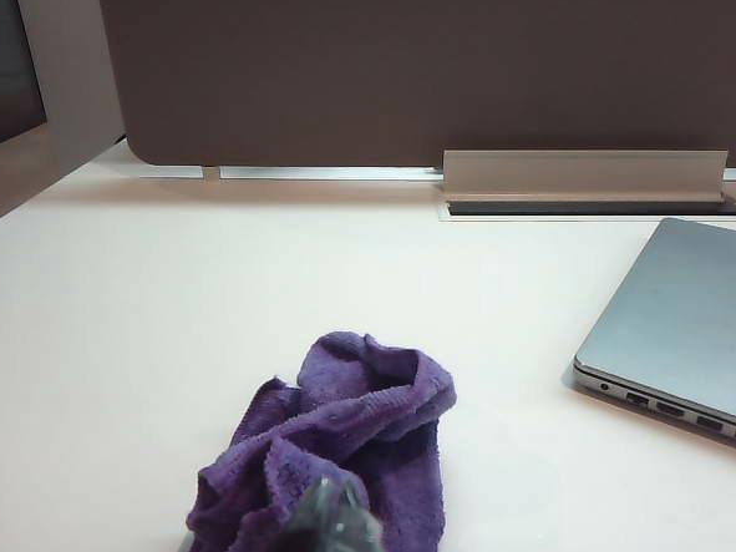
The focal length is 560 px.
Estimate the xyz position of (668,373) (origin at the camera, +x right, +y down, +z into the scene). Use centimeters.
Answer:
(19.6, 6.3, 36.3)

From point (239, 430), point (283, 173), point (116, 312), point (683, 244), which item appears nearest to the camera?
point (239, 430)

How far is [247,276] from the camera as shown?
54.0cm

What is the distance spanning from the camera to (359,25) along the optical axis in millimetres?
701

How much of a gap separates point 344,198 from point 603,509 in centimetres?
53.0

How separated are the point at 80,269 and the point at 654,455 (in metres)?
0.513

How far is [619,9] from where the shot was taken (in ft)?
2.243

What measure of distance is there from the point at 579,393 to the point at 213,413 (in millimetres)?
241

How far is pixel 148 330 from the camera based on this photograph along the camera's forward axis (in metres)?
0.455

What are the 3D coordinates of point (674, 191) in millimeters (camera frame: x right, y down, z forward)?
(420, -116, 765)

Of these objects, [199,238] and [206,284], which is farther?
[199,238]

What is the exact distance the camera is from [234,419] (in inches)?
14.14

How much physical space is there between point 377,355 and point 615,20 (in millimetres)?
609

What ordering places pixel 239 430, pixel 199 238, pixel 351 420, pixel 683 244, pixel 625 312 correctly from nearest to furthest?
pixel 351 420 → pixel 239 430 → pixel 625 312 → pixel 683 244 → pixel 199 238

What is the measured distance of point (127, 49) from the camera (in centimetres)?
72.0

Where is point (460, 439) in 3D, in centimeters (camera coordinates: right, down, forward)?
(5.6, 9.8, 33.9)

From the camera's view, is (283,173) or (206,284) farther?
(283,173)

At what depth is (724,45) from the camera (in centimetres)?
70.1

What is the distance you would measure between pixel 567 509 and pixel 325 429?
0.142 metres

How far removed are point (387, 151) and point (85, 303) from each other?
44.0cm

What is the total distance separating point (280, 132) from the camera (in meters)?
0.774

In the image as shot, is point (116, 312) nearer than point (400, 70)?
Yes

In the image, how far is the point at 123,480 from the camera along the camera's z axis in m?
0.317
